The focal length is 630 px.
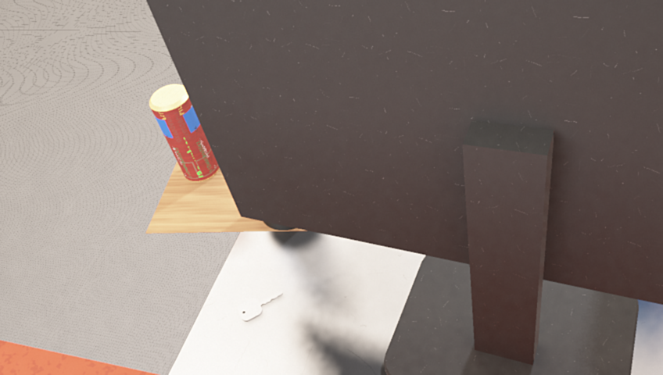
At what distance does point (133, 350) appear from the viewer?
168.3 centimetres

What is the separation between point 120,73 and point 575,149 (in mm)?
2555

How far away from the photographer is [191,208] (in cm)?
84.3

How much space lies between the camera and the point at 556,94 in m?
0.399

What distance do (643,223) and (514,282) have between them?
10.9cm

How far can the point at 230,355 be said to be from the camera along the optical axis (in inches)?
26.49

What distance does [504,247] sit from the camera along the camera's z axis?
0.485m

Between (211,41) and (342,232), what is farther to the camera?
(342,232)

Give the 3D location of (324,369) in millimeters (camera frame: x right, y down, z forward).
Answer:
(-8, 185, 640)

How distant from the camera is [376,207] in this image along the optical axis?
1.825ft

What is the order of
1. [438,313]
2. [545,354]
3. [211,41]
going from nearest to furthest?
[211,41] → [545,354] → [438,313]

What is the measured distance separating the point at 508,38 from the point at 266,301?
0.433 meters

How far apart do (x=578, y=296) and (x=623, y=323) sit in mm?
47

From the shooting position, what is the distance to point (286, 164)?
56.3 cm

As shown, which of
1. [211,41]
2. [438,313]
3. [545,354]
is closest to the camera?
[211,41]

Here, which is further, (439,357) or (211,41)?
(439,357)

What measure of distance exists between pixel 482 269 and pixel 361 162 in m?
0.132

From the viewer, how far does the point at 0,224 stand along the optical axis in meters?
2.150

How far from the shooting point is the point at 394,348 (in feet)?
2.071

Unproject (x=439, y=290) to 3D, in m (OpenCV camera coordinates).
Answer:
(0.115, 0.109, 0.668)

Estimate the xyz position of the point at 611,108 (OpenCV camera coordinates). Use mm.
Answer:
(173, -49, 391)

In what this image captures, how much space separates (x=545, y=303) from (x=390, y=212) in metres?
0.205

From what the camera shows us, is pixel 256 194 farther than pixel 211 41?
Yes
